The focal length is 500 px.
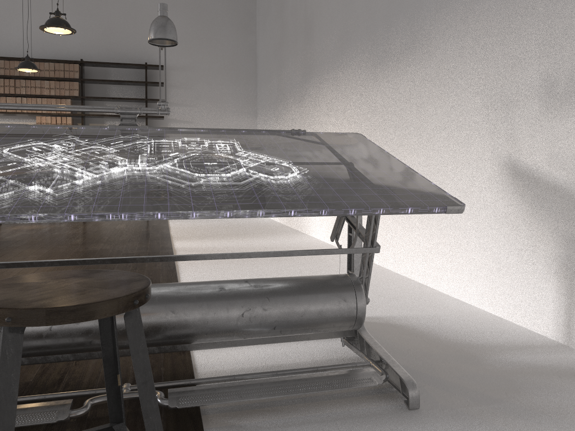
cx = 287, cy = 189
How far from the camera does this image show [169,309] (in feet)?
5.04

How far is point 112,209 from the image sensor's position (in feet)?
4.28

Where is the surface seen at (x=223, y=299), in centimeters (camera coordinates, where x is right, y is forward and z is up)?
(-21, 159, -35)

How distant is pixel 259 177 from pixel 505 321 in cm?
156

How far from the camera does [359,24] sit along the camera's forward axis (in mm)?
4235

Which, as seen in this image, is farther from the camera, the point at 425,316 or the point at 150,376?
the point at 425,316

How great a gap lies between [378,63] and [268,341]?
265cm

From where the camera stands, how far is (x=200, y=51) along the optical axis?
843cm

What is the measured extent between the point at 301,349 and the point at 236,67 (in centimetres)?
717

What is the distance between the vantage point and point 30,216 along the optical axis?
4.06 ft

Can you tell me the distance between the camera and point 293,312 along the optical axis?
163cm

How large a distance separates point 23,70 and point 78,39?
1.72 m

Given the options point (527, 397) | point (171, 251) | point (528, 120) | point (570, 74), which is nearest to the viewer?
point (527, 397)

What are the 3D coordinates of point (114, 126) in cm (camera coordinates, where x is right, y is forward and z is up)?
(-73, 210, 27)

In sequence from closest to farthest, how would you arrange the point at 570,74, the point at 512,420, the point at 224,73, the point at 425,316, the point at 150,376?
the point at 150,376 < the point at 512,420 < the point at 570,74 < the point at 425,316 < the point at 224,73

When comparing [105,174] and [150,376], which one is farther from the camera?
[105,174]

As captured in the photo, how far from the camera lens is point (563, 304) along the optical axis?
6.93 ft

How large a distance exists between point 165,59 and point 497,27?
1.65 metres

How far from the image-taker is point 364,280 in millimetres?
1740

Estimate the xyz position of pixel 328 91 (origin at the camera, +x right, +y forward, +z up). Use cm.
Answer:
(42, 500, 98)

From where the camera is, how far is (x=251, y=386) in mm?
1501

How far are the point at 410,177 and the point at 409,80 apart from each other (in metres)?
1.81
